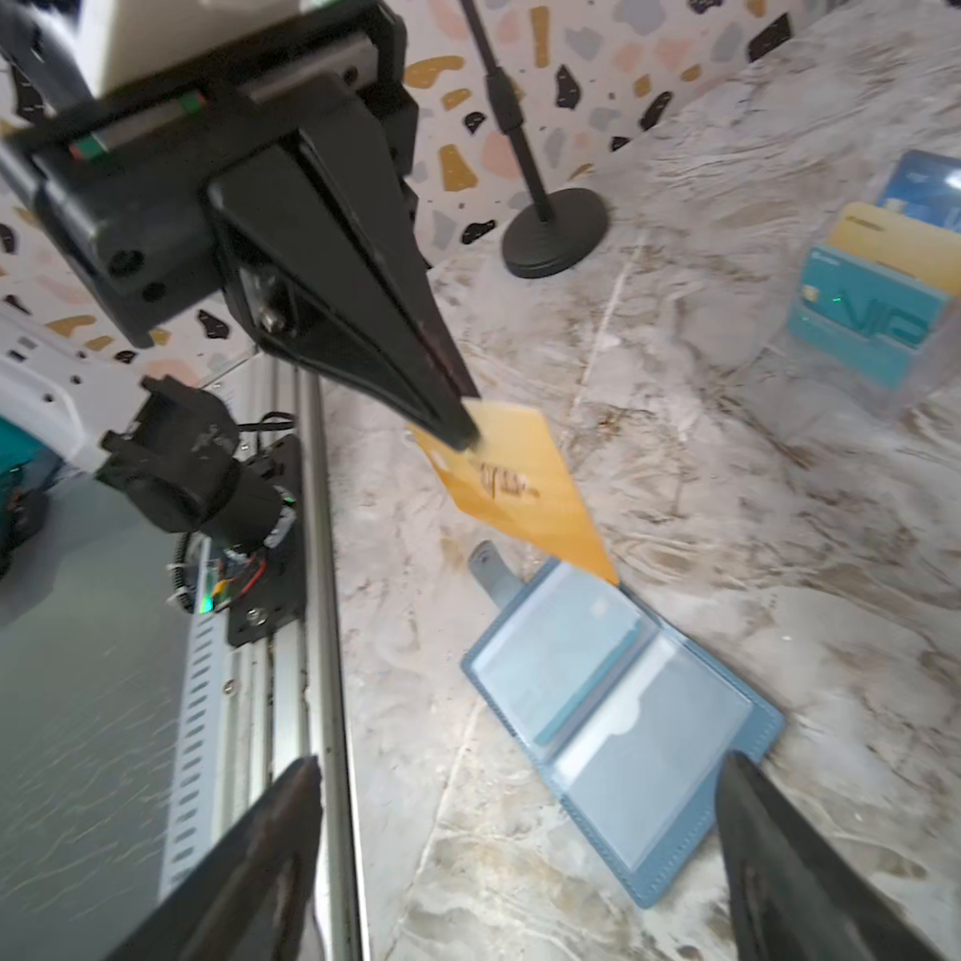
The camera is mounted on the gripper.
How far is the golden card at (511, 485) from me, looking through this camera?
15.9 centimetres
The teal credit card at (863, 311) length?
7.8 centimetres
